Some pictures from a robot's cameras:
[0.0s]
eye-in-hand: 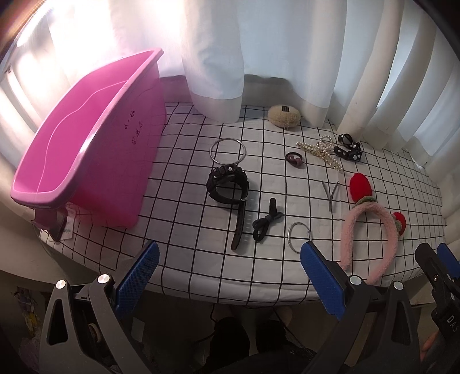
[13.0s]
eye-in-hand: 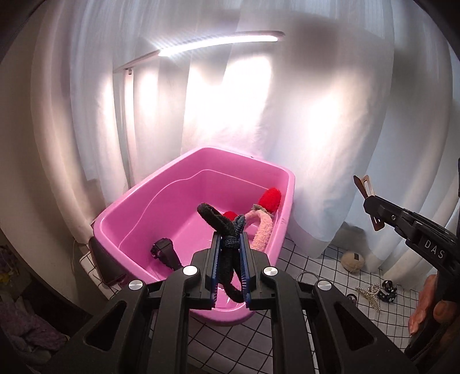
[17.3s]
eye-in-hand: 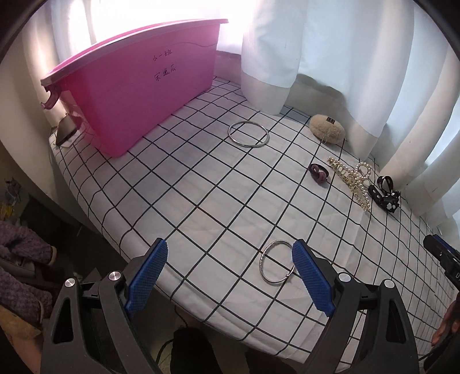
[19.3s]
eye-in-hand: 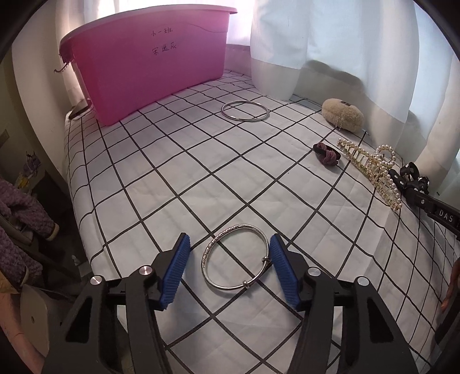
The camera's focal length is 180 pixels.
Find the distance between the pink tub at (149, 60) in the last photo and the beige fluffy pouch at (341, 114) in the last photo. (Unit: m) The beige fluffy pouch at (341, 114) in the last photo lies at a distance from the pink tub at (149, 60) in the last photo of about 0.315 metres.
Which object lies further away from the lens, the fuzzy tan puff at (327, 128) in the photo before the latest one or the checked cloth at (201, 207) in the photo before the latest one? Of the fuzzy tan puff at (327, 128) in the photo before the latest one and the checked cloth at (201, 207) in the photo before the latest one, the more distant from the viewpoint is the fuzzy tan puff.
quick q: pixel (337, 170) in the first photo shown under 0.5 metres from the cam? Yes.
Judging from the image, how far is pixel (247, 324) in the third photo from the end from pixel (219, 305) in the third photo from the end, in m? Going straight from pixel (247, 324) in the third photo from the end to pixel (219, 305) in the third photo from the end covers 0.069 metres.
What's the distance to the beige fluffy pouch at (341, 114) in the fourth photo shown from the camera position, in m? The range from the camera to the beige fluffy pouch at (341, 114) in the fourth photo shown is 0.210 metres.
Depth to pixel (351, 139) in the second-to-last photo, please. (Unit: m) The distance from the camera to pixel (351, 139) in the second-to-last photo is 0.295 metres.
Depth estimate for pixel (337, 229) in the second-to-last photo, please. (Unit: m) The distance from the camera to pixel (337, 229) in the second-to-last photo is 0.215 metres.
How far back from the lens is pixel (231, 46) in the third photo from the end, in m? Pixel (231, 46) in the third photo from the end is at a depth of 0.301 metres.
